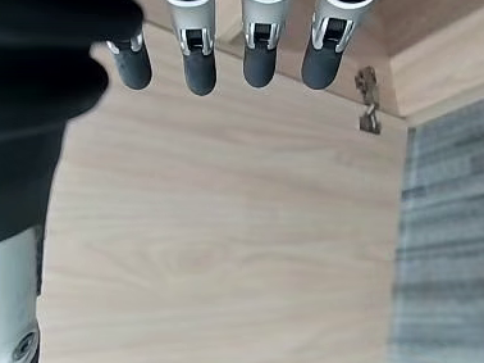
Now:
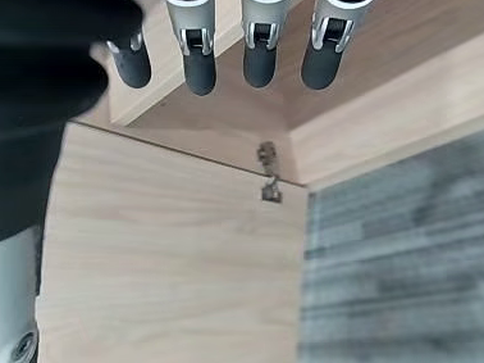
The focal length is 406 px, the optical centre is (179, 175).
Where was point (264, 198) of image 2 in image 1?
[362, 128]
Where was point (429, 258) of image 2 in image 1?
out of view
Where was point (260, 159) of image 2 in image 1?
[358, 86]
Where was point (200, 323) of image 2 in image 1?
[297, 251]
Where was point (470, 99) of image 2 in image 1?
out of view
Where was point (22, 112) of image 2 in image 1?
on the gripper
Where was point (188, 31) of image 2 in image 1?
on the gripper
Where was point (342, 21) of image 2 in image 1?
on the gripper
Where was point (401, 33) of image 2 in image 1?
out of view
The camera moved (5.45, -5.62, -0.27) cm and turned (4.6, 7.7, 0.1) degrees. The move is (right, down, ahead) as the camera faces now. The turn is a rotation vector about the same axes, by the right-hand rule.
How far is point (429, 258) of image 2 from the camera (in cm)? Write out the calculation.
Same point in image 1: out of view, so can't triangulate
Depth ≈ 61.7 cm
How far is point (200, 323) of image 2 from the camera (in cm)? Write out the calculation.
Same point in image 1: (297, 251)
Lens distortion: small
With the camera's turn undone = (297, 251) rotated by (-4.6, -7.7, -0.1) degrees = (241, 282)
Disparity in x = 241 − 200 = 41 px
Pixels from centre = 241 − 179 = 62 px
Depth = (focal length × move right − pixels from centre × move ahead) / disparity = (406 × 5.45 − 62 × (-0.27)) / 41 = (2212.7 − (-16.74)) / 41 = 2229.44 / 41 = 54.4 cm
